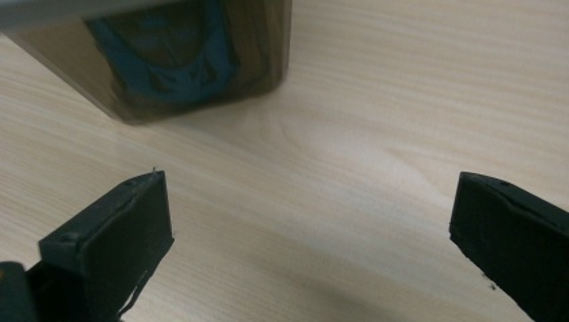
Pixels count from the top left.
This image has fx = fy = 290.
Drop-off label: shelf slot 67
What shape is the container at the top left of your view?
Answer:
It looks box-like, with rounded lower corners.
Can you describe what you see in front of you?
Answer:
I see a pale surface with a wood-grain pattern, mostly empty in the middle. Part of a brownish container with a grey rim and a dark blue patch on its side is at the top left. My two black gripper fingers show at the lower left and right edges.
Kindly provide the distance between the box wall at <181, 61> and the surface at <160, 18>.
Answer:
2.7 centimeters
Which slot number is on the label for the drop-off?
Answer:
Slot 67.
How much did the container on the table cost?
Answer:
I can't tell from the photo.
